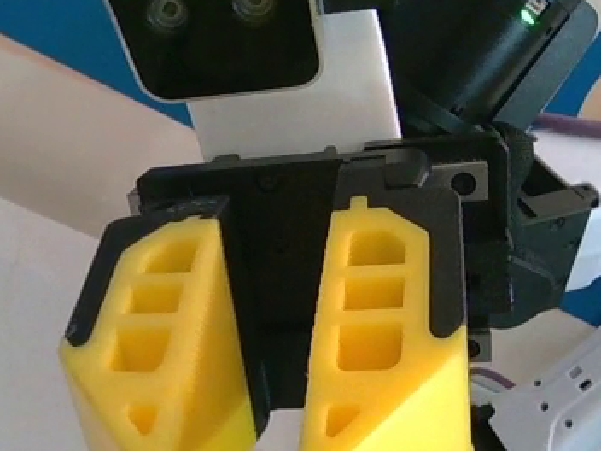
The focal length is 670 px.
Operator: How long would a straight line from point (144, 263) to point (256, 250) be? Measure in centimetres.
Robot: 3.6cm
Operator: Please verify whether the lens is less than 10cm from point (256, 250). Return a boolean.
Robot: false
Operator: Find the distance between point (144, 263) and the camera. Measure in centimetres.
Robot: 13.7cm
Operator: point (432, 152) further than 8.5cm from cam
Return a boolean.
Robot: true
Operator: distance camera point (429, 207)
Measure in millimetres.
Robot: 136mm
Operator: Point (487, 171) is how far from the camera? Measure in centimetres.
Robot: 16.7cm
